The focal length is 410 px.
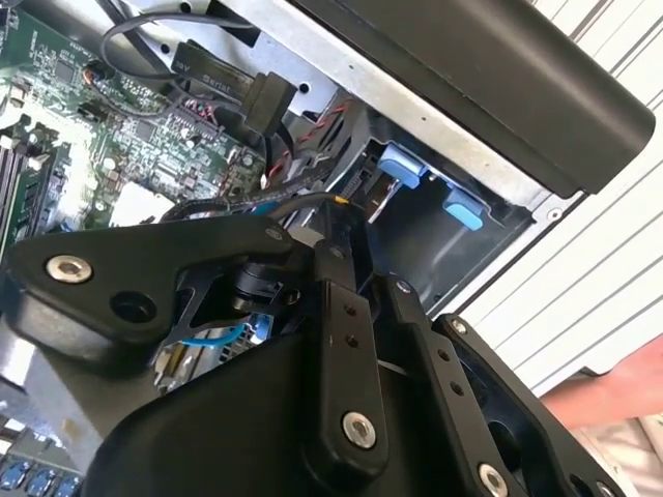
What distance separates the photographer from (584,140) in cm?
13.2

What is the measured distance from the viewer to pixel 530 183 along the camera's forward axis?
0.141 m

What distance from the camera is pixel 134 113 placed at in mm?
280

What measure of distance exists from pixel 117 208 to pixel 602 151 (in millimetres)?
315

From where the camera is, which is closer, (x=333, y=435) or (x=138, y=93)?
(x=333, y=435)

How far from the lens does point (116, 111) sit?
0.284 metres

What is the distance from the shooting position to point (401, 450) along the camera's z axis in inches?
2.91

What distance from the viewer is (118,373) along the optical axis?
68 millimetres

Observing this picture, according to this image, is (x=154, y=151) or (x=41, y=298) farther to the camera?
(x=154, y=151)

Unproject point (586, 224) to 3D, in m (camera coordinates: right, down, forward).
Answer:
(0.207, -0.018, 0.328)

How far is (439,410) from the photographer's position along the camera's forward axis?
0.079 meters

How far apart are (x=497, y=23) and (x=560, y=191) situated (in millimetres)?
60

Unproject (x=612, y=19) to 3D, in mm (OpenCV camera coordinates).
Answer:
(175, -141, 252)

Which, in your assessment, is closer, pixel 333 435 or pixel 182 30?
pixel 333 435

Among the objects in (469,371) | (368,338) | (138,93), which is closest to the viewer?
(368,338)

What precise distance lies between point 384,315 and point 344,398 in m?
0.051

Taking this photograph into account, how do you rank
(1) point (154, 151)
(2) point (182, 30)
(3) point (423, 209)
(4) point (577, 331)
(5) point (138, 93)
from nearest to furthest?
1. (2) point (182, 30)
2. (3) point (423, 209)
3. (5) point (138, 93)
4. (1) point (154, 151)
5. (4) point (577, 331)

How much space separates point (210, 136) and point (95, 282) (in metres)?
0.237

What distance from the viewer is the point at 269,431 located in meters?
0.067

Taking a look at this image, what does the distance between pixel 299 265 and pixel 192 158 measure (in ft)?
0.716

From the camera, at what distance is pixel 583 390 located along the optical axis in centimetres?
56.0

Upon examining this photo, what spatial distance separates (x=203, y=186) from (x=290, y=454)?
0.896 ft

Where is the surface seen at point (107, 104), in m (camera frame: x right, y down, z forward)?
(-0.154, -0.099, 0.281)
